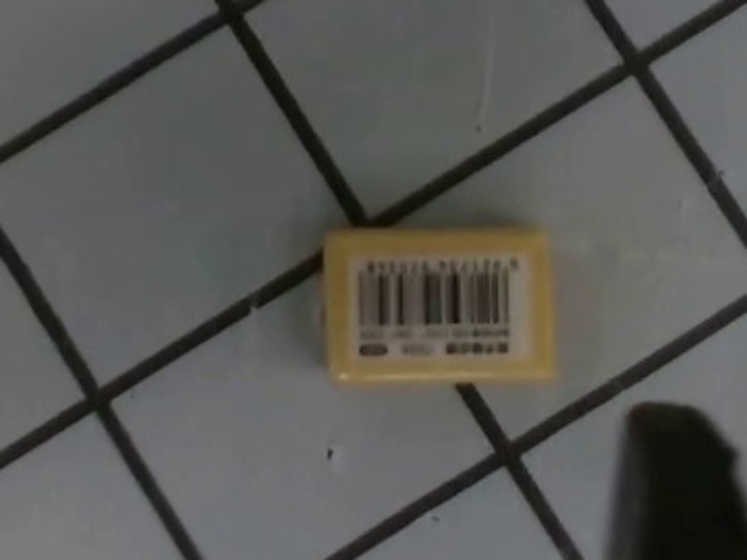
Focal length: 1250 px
Operator: What's the distance to the eraser from the camera position, in millimetres?
Robot: 190 millimetres
Operator: need width of the eraser
(in millimetres)
Robot: 23 millimetres
Operator: The eraser: how long, in millimetres?
Robot: 34 millimetres
